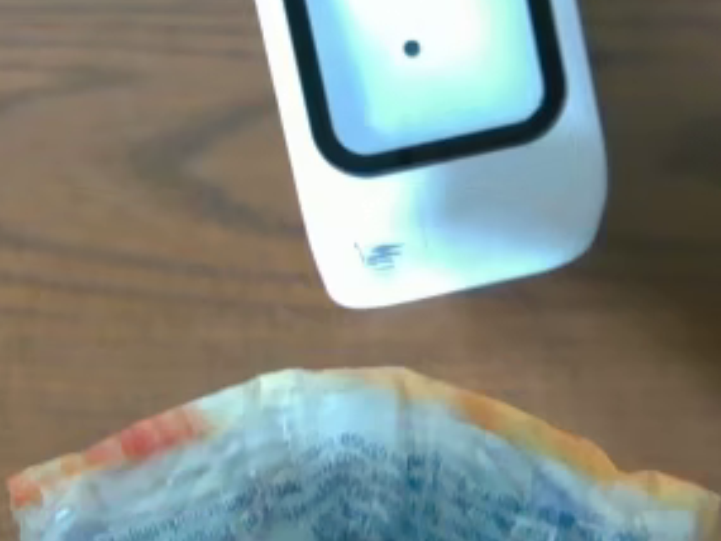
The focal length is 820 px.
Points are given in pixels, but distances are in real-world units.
direct distance the spot at pixel <6, 332>–the spot at pixel <494, 6> = 205 mm
more remote of the spot at pixel <6, 332> and the spot at pixel <277, 31> = the spot at pixel <6, 332>
the spot at pixel <494, 6> z distance from camera = 231 mm
the spot at pixel <413, 271> range from camera = 252 mm
lens-to-spot at pixel <82, 213> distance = 311 mm
